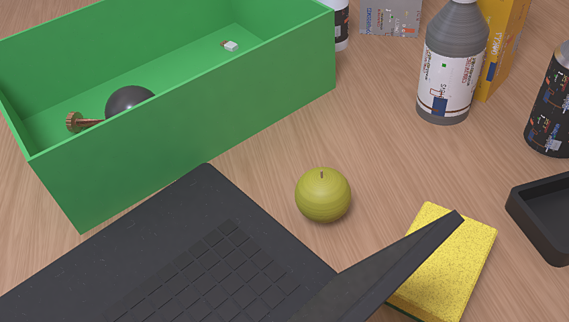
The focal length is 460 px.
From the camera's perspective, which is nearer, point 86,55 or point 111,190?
point 111,190

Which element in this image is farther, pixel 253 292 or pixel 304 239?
pixel 304 239

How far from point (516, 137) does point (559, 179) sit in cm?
9.3

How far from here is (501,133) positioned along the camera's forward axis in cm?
56.1

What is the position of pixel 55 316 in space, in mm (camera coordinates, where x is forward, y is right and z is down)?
(436, -217, 147)

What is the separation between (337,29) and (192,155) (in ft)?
0.984

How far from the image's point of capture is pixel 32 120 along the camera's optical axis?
26.14 inches

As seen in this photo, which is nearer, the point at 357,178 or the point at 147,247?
the point at 147,247

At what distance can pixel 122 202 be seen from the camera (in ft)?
1.730

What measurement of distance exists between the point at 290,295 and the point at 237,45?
0.444 meters

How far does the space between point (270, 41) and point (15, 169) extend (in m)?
0.372

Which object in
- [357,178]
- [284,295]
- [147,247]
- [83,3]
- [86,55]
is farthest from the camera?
[83,3]

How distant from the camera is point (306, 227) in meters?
0.494

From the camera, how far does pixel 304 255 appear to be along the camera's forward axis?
1.498ft

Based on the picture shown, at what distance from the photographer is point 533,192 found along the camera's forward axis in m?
0.479

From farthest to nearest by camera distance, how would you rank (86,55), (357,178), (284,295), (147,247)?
(86,55), (357,178), (147,247), (284,295)

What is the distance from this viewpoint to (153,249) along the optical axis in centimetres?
47.8

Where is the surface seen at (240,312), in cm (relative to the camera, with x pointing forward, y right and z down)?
(42.2, -4.0, 13.8)

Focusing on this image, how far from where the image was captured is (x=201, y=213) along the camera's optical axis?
1.657ft

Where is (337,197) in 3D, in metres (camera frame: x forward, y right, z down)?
(0.460, 0.053, 0.036)

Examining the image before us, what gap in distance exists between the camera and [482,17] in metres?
0.499

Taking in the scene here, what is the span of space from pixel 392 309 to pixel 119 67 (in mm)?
538

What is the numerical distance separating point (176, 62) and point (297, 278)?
43.9cm
